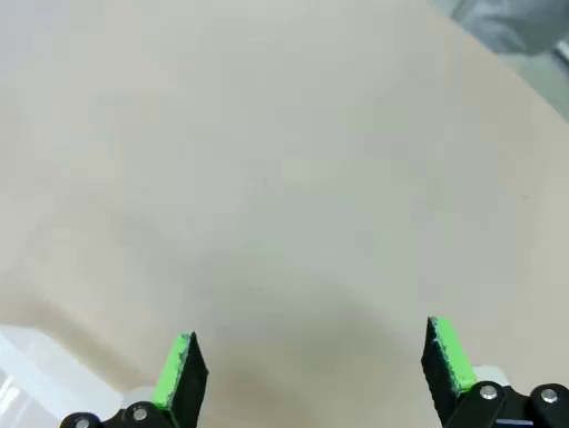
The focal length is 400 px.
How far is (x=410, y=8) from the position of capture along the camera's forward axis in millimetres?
288

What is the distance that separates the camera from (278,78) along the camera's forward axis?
26.4 cm

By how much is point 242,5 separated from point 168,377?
0.850ft

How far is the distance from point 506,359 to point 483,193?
0.122 metres

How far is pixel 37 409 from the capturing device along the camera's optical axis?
0.211m

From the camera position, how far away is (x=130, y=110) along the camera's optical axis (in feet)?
0.822

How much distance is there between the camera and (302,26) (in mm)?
273

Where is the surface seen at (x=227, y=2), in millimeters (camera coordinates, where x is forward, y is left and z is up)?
(271, 43, 157)

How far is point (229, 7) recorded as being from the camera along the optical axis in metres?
0.271

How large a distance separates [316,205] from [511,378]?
0.628 feet

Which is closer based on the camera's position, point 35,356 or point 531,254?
point 35,356

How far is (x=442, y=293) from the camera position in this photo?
0.822 feet

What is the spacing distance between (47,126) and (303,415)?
0.256 meters

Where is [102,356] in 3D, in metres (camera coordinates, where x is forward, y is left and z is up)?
(0.223, 0.114, -0.086)

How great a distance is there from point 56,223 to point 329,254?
0.177 meters

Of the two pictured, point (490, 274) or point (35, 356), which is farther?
point (490, 274)

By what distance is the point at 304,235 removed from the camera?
0.813 feet

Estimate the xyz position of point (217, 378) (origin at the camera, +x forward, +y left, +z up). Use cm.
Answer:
(22.8, 4.1, -9.8)

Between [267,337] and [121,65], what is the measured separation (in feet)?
0.680

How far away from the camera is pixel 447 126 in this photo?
27.1 cm
